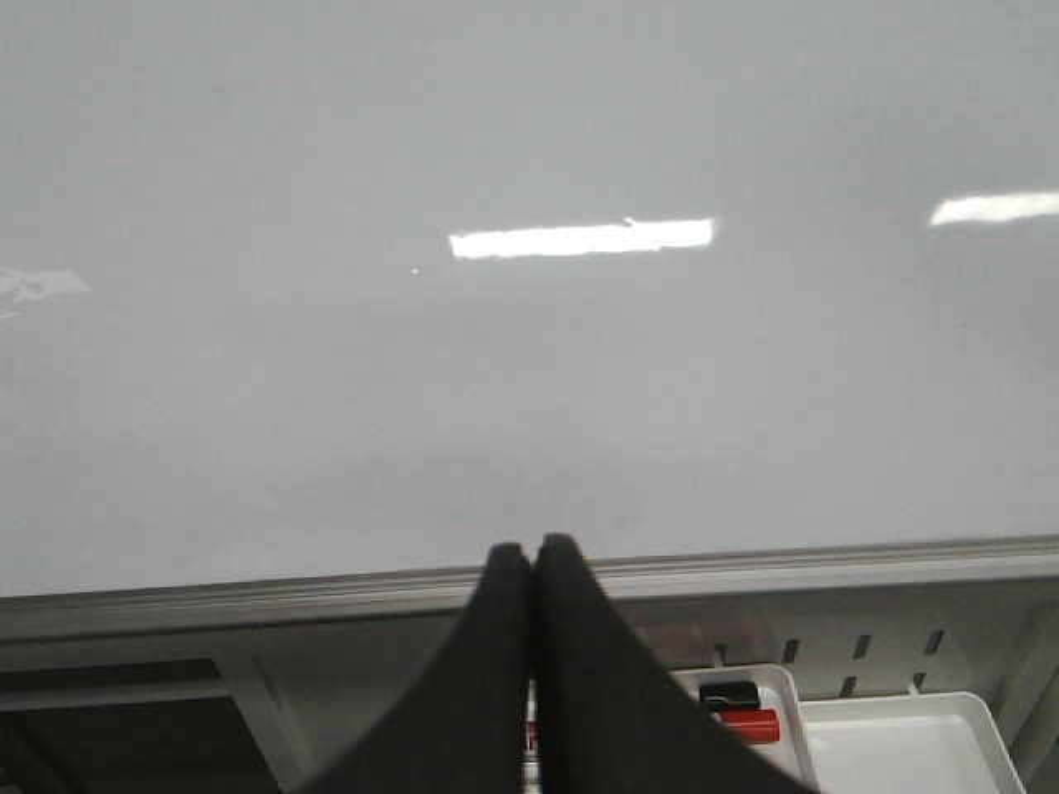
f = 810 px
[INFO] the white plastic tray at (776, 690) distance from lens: 461 mm
